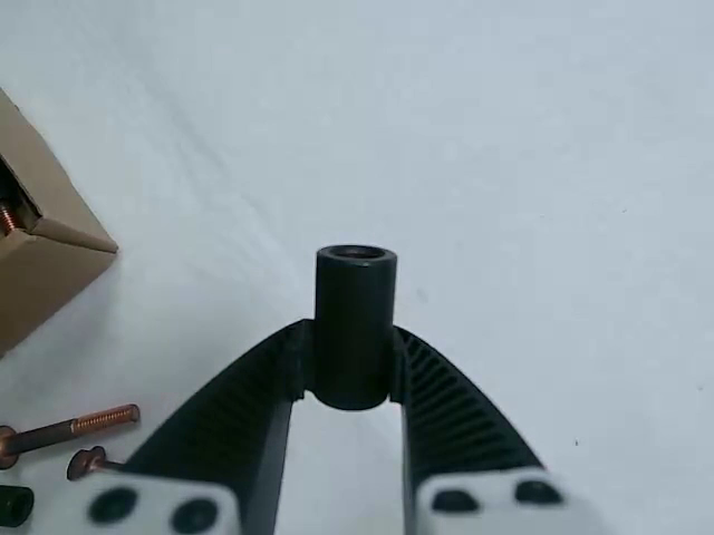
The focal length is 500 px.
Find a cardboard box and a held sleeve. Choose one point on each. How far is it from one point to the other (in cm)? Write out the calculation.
Cardboard box: at (39, 274), depth ≈ 22.5 cm
Held sleeve: at (355, 308), depth ≈ 12.3 cm
Offset across the image ≈ 14.3 cm
Depth offset = 22.5 − 12.3 = 10.2 cm
Total distance = √(offset across the image² + depth offset²) = √(14.3² + 10.2²) = 17.6 cm
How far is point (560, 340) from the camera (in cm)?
23.6
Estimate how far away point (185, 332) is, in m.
0.254
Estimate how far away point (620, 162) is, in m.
0.243
